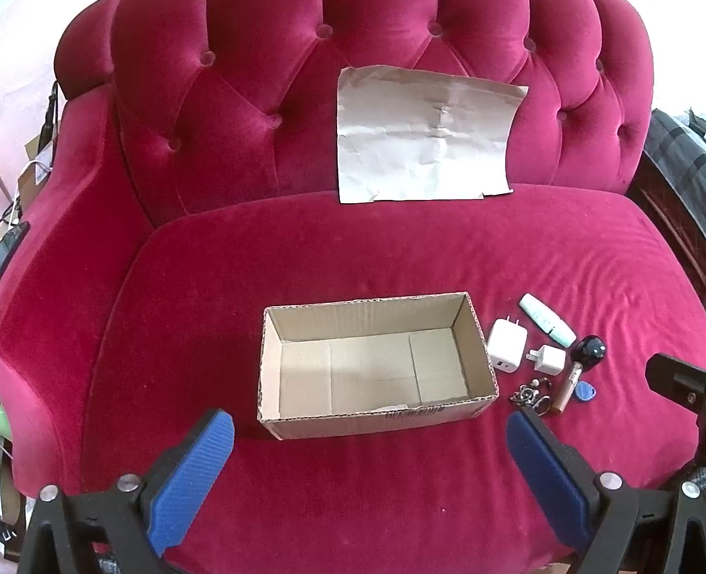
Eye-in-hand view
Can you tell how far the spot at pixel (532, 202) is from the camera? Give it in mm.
about 526 millimetres
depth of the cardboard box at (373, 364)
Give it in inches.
about 14.0 inches
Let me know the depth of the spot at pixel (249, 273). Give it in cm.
about 44.7 centimetres
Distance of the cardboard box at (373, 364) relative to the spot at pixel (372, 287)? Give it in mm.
about 108 millimetres
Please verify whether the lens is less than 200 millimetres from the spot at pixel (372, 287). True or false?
false
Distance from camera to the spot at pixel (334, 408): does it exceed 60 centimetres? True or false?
false
